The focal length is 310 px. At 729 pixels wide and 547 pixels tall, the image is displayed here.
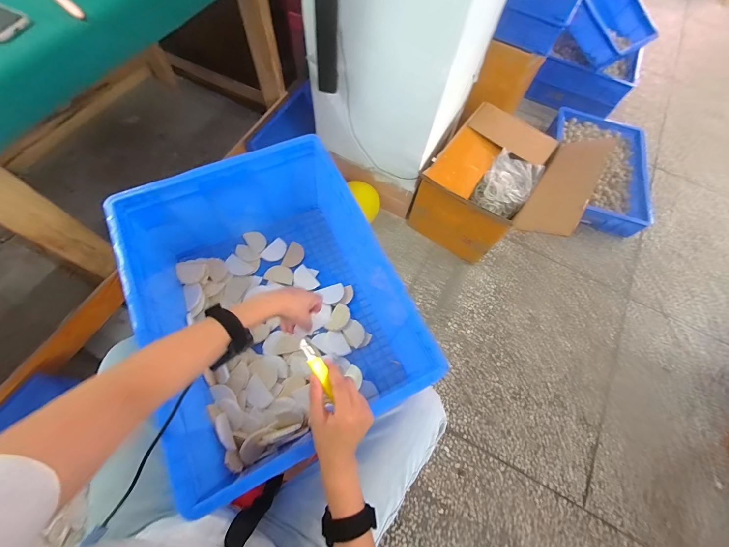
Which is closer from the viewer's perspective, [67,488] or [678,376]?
[67,488]

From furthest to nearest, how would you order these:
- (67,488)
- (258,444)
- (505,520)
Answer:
(505,520) → (258,444) → (67,488)

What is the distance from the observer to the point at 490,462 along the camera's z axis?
0.995 meters

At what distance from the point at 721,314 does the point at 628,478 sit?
2.509 ft

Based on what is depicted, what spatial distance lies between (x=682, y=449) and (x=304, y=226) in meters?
1.412

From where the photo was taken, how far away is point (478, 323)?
1180 mm

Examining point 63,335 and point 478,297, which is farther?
point 478,297

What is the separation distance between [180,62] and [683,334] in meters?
2.453

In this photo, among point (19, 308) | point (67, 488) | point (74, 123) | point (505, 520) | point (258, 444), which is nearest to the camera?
point (67, 488)

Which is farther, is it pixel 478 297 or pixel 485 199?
pixel 478 297

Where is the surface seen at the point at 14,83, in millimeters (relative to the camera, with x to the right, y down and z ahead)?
(-635, -345, 563)

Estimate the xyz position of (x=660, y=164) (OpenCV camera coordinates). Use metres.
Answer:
(1.425, -0.526, 1.496)

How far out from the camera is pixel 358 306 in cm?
73.1

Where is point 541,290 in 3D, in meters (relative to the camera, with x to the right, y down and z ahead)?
(0.713, 0.070, 1.250)

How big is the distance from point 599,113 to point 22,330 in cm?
266.3

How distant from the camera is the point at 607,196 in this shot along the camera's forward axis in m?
1.352

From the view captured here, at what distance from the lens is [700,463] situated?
1.012m

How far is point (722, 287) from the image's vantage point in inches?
49.07

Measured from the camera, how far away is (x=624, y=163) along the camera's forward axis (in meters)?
1.419

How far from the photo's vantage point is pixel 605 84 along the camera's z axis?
4.843 feet

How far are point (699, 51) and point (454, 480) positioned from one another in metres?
2.456

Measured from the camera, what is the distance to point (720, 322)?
3.903 ft

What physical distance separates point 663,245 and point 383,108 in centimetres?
133.8
